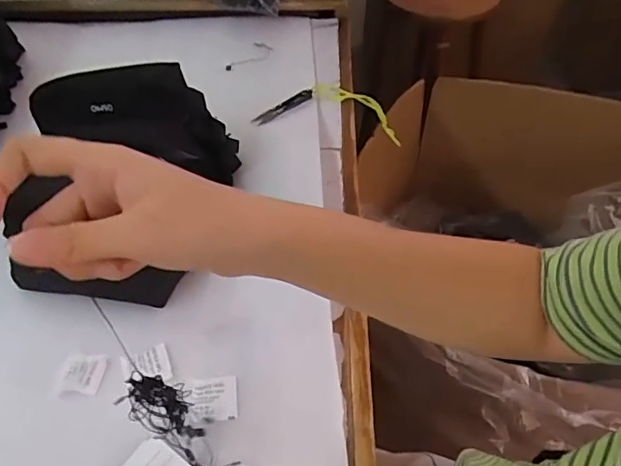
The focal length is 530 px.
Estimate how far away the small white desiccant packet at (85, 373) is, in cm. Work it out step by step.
Opposite edges: (59, 375), (104, 375)
Actual size ≈ 4.1 cm
Size in the image = 104 − 59 = 45 px
Distance = focal length × actual size ÷ size in the image = 530 × 4.1 ÷ 45 = 48.3 cm
